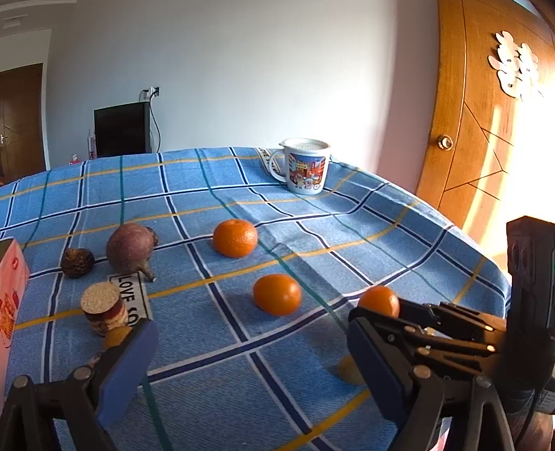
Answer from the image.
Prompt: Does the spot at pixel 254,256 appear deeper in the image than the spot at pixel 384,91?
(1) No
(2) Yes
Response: 1

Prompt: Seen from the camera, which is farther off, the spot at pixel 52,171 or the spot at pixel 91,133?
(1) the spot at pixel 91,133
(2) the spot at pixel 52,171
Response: 1

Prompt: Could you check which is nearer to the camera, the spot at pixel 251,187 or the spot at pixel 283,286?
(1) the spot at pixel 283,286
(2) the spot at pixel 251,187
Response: 1

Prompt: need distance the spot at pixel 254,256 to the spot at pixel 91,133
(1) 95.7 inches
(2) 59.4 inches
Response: 1

